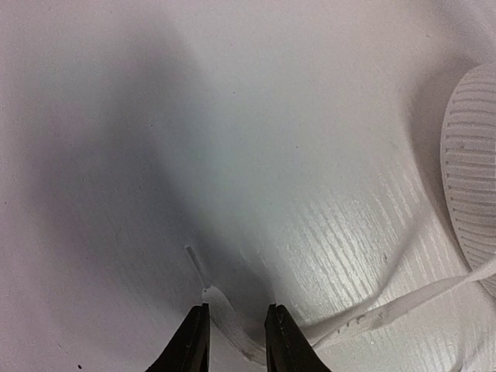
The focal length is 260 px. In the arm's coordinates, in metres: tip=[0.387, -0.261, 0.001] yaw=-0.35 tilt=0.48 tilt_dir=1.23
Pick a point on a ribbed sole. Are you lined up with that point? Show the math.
Ribbed sole: at (469, 124)
Going straight down, the gripper lands at: (242, 312)
Offset right in the image ≈ 0.080 m
Offset up in the image ≈ 0.071 m
Image right, in the arm's axes = (cos(yaw), sin(yaw)) = (cos(-0.35), sin(-0.35)) = (0.939, -0.343)
Image up, in the arm's axes = (-sin(yaw), cos(yaw)) = (0.343, 0.939)
Move = offset right · image right + offset up · image up = 0.080 · (0.939, -0.343) + 0.071 · (0.343, 0.939) = (0.099, 0.039) m
Goal = tip + move = (0.387, -0.261) + (0.099, 0.039) = (0.486, -0.222) m
Distance to move = √(0.099² + 0.039²) = 0.106 m
Lined up (within 0.02 m)? 0.106 ≥ 0.02, so no
